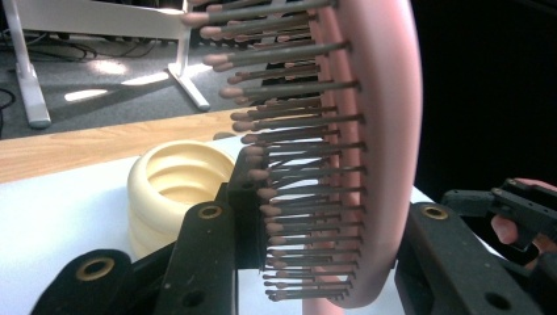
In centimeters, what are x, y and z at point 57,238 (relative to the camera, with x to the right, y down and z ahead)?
(-20.8, 7.6, 26.6)

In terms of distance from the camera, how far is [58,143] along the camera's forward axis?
37.5 cm

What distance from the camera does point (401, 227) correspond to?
0.223 feet

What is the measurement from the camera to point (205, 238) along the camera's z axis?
0.06m

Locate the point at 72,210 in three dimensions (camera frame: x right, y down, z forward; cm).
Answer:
(-21.2, 5.4, 29.1)

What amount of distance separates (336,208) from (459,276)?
0.03m

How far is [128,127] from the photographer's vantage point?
1.448 ft

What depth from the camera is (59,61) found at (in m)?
1.56

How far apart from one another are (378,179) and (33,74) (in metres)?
1.81

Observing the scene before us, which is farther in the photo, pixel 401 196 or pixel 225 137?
pixel 225 137

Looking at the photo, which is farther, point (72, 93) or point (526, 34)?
point (72, 93)

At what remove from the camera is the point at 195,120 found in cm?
51.1

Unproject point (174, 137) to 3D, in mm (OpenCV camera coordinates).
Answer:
(-167, -33, 456)

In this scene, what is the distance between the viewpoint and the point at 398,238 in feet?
0.23

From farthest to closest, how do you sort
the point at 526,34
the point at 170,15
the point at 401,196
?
the point at 170,15 → the point at 526,34 → the point at 401,196

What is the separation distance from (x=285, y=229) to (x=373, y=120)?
39mm

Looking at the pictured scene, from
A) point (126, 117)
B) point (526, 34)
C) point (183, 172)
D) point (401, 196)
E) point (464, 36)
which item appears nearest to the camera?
point (401, 196)

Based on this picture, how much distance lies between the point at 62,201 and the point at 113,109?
4.209ft

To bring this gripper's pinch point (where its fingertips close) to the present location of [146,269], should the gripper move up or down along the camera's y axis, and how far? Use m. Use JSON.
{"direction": "down", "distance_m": 0.018}

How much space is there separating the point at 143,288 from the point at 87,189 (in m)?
0.31

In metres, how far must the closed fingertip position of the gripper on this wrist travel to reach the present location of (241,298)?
0.21

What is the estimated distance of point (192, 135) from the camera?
0.47 m

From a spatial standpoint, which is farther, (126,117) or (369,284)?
(126,117)

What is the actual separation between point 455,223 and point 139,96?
1.71m

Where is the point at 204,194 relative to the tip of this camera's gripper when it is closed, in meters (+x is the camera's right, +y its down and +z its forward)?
(-0.088, 0.032, 0.189)

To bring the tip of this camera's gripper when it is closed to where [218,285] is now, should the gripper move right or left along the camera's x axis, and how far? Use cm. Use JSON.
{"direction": "left", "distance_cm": 2.0}

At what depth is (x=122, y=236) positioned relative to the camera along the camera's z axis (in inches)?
11.28
